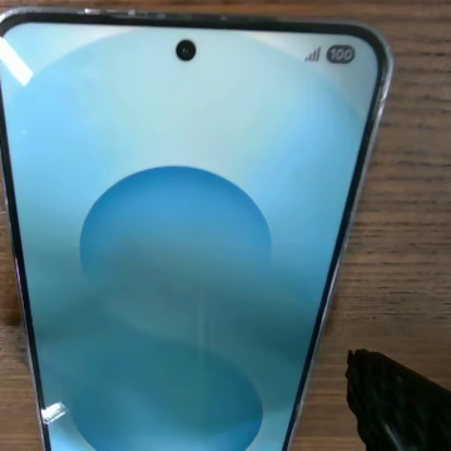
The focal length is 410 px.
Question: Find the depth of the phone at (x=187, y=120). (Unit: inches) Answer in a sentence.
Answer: From the lens, the phone at (x=187, y=120) is about 3.1 inches away.

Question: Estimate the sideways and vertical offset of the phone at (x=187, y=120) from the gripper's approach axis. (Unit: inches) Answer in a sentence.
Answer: Move the gripper 0.2 inches to the right and 2.2 inches up.

